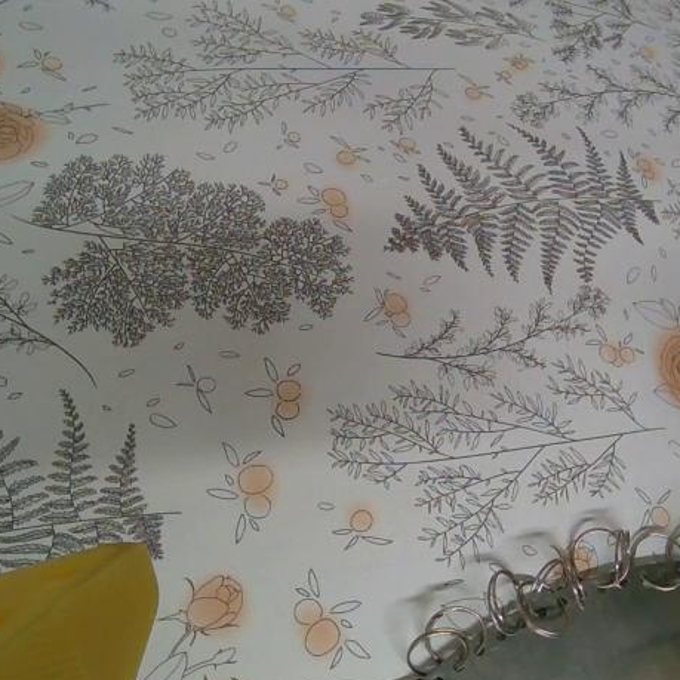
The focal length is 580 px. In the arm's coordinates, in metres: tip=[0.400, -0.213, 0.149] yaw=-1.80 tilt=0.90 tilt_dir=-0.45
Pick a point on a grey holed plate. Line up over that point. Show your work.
Grey holed plate: pixel (630, 655)
Going straight down, the gripper lands at: (327, 591)
Offset right in the image ~ 0.121 m
Offset up in the image ~ -0.024 m
Image right, in the arm's axes = (cos(yaw), sin(yaw)) = (cos(-1.80), sin(-1.80)) = (-0.227, -0.974)
Image up, in the arm's axes = (-sin(yaw), cos(yaw)) = (0.974, -0.227)
Move = offset right * image right + offset up * image up = 0.121 * (-0.227, -0.974) + (-0.024) * (0.974, -0.227) = (-0.051, -0.112) m
Goal = tip + move = (0.400, -0.213) + (-0.051, -0.112) = (0.349, -0.325) m
Length of the move = sqrt((-0.051)**2 + (-0.112)**2) = 0.123 m
Lined up before the move (within 0.02 m)? 0.123 >= 0.02, so no
